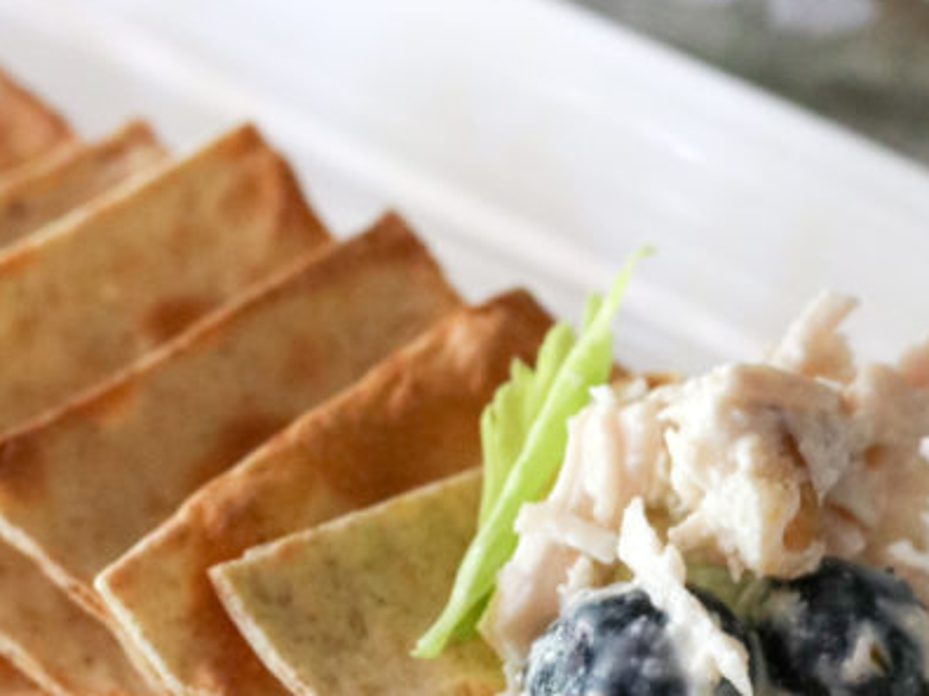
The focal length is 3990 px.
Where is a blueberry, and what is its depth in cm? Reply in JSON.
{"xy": [632, 673], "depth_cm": 28.8}
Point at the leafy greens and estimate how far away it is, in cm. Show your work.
Location: (524, 453)
Edge pixels: (432, 654), (639, 251)
Size in the image = sqrt((639 - 432)^2 + (654 - 251)^2) = 453 px
Real size: about 3.5 cm
Distance = focal length * real size / size in the image = 3990 * 3.5 / 453 = 30.8 cm
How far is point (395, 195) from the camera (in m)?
0.38
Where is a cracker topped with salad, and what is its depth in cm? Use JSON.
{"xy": [662, 629], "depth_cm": 28.9}
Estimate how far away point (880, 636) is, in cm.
29.3
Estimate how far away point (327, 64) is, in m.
0.39
